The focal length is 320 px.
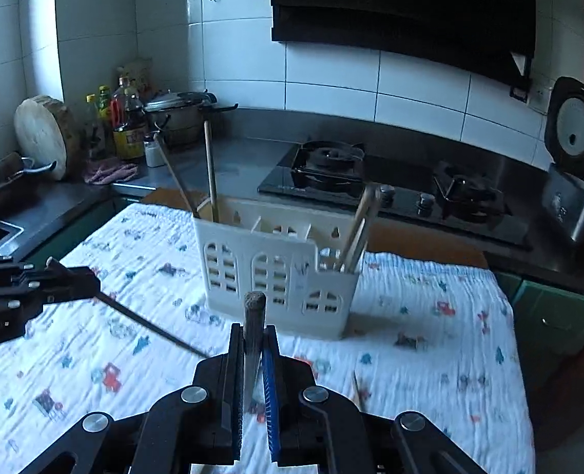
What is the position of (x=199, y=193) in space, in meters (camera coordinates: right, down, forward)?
(-0.219, -0.106, 0.732)

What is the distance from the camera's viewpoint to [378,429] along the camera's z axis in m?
0.068

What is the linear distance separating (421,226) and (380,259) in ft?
0.776

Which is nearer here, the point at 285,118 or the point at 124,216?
the point at 124,216

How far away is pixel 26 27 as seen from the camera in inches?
25.88

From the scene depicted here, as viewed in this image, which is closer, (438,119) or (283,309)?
(283,309)

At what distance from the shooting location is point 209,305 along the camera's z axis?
1.352 ft

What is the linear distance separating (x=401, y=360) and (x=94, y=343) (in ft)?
1.317

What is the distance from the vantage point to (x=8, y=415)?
0.214m

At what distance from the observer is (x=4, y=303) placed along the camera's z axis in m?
0.108

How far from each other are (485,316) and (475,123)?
0.828 metres

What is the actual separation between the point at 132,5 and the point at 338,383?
149.8 centimetres

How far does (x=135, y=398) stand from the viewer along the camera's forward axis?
28.6 cm

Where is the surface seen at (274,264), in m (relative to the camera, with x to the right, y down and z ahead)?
(-0.019, 0.030, 0.341)

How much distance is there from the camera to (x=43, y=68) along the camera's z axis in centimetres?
74.7

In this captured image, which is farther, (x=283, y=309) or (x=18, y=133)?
(x=18, y=133)

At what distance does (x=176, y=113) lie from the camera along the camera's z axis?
0.999 meters

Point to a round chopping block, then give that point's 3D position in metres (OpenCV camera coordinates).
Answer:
(42, 134), at (-0.756, -0.339, 0.717)
